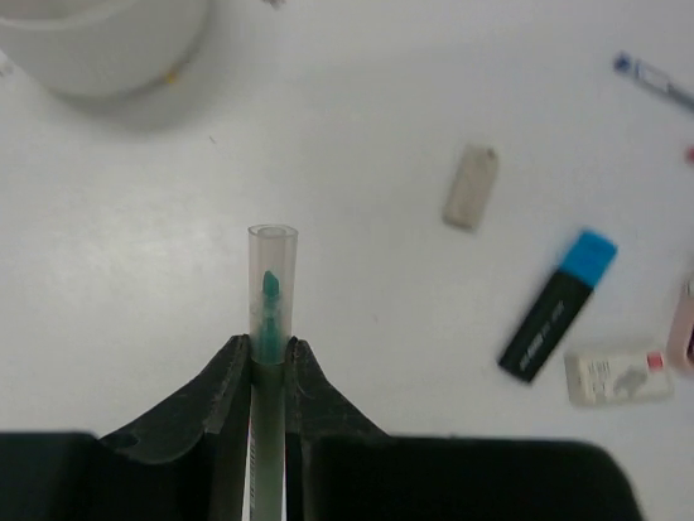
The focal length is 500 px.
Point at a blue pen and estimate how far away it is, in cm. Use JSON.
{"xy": [647, 76], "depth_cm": 33.0}
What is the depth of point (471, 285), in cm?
31.4
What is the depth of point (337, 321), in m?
0.31
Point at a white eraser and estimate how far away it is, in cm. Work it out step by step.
Pixel: (476, 174)
Opposite edges: (458, 226), (485, 148)
Span in pixels = √((485 − 458)² + (226 − 148)²) = 83 px
True span ≈ 5.3 cm
Distance from the camera = focal length × true span / span in pixels = 500 × 5.3 / 83 = 31.9 cm
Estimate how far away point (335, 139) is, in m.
0.33
